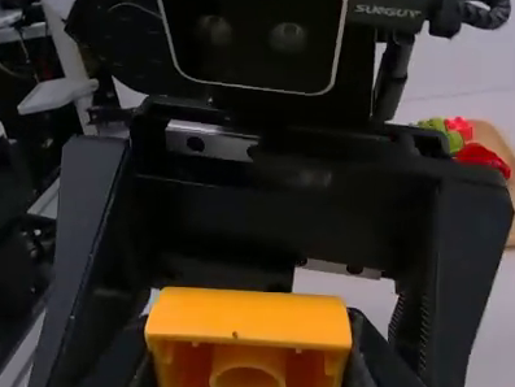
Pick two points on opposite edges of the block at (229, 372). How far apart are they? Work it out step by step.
Actual span: about 3.0 cm
Opposite edges: (156, 372), (344, 372)
Apparent span = 344 - 156 = 188 px
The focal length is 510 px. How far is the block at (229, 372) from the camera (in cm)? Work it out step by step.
Depth = focal length * actual span / apparent span = 510 * 3.0 / 188 = 8.1 cm
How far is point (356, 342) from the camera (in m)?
0.078
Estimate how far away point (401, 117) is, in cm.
76.2
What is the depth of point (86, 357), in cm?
12.0
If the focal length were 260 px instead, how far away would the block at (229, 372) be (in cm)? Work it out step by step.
Depth = focal length * actual span / apparent span = 260 * 3.0 / 188 = 4.1 cm
